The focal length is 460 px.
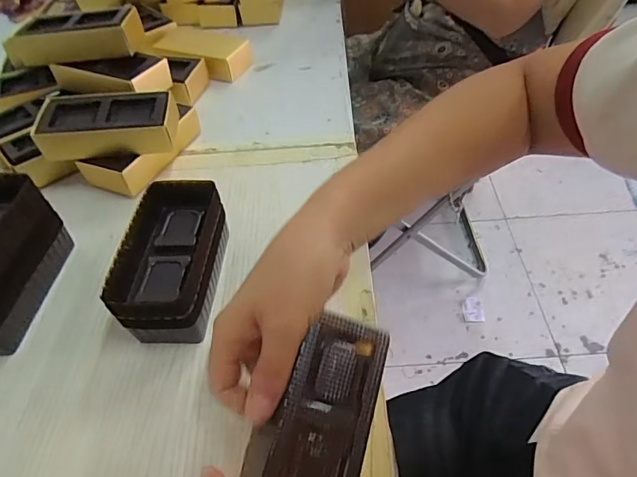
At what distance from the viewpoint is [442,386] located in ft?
1.783

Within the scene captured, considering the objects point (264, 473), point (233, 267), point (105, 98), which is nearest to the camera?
point (264, 473)

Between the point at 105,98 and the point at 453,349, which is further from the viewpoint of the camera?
the point at 453,349

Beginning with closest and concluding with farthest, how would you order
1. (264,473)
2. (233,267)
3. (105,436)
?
(264,473) < (105,436) < (233,267)

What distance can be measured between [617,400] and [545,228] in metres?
1.164

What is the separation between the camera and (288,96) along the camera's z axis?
0.544 meters

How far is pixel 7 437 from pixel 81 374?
5.3 cm

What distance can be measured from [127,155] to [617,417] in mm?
432

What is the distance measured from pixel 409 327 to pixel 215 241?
34.04 inches

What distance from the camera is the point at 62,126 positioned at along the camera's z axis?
1.355 ft

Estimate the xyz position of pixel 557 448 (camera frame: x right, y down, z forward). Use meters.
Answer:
(0.174, 0.153, 0.325)

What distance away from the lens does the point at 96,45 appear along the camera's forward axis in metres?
0.480

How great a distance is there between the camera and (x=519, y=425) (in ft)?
1.391

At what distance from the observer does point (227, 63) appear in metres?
0.561

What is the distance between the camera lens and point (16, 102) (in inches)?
20.29

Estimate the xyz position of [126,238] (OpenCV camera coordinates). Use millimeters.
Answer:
(-137, 0, 335)

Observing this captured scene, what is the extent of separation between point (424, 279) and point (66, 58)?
95.9 cm

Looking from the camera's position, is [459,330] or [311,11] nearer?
[311,11]

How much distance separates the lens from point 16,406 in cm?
31.1

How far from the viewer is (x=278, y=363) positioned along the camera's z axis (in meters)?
0.233

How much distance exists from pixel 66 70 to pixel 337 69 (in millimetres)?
299

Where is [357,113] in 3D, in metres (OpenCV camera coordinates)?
(0.074, -0.233, 0.856)

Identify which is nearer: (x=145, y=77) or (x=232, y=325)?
(x=232, y=325)
